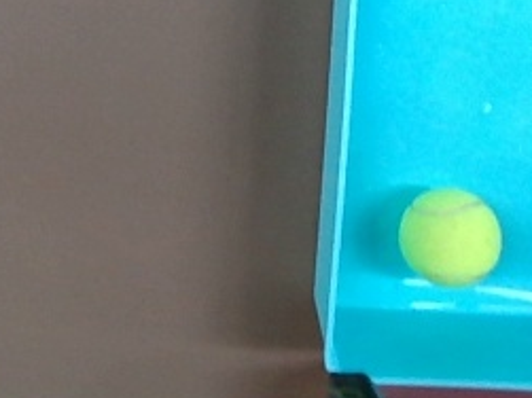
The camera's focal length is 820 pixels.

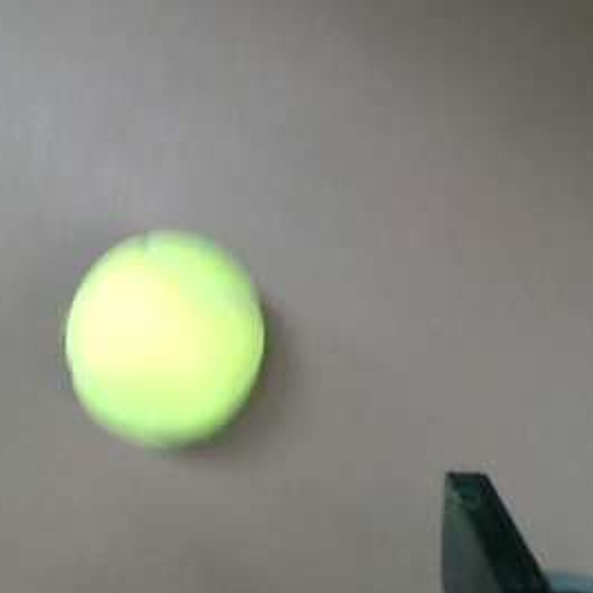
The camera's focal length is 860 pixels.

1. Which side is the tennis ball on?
left
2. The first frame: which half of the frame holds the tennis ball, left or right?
right
